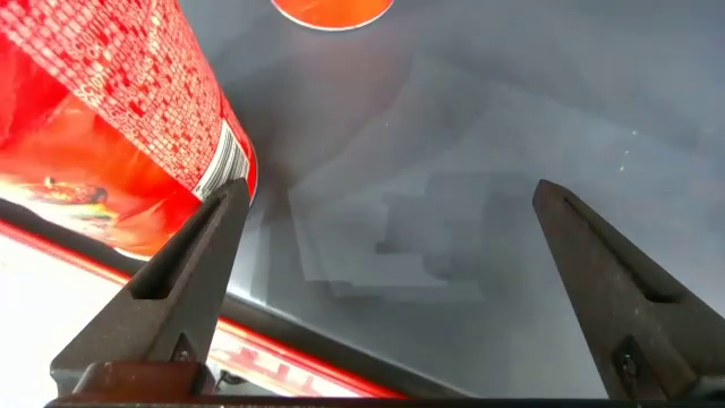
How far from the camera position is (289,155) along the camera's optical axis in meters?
0.159

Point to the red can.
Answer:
[126, 126]

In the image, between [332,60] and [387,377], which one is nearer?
[387,377]

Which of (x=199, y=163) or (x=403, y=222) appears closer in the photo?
(x=199, y=163)

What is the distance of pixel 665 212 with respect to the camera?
0.522 feet

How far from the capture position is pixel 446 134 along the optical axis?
0.544ft

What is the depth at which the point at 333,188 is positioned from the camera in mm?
155

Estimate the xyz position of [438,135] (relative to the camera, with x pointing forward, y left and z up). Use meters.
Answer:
(0.165, -0.035, 0.031)

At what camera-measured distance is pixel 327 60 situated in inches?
6.97

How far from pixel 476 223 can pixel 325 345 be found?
0.076 metres

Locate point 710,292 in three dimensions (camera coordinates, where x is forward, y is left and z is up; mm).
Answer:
(149, -142, -36)

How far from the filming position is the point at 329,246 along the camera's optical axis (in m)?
0.146

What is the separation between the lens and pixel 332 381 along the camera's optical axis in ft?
0.430

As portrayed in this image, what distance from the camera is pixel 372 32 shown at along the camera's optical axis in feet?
0.601

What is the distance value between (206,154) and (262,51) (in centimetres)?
8.6

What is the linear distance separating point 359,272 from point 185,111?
0.269 feet

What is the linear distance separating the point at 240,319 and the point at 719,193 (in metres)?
0.212

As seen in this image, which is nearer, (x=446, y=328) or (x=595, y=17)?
(x=446, y=328)
